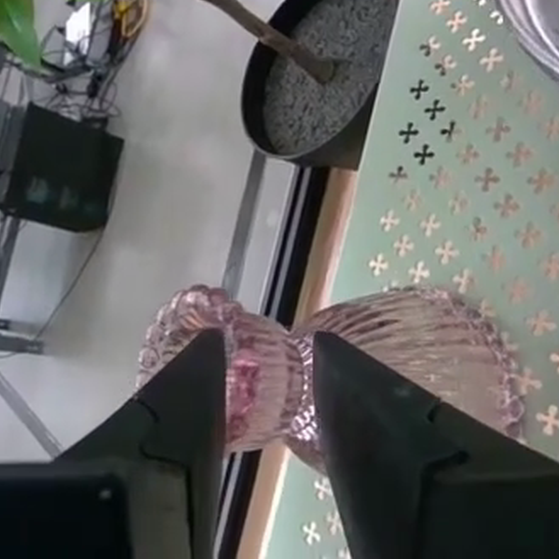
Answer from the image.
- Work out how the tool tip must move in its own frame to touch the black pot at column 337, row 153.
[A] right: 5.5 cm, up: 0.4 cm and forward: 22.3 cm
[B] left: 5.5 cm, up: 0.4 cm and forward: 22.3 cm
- A
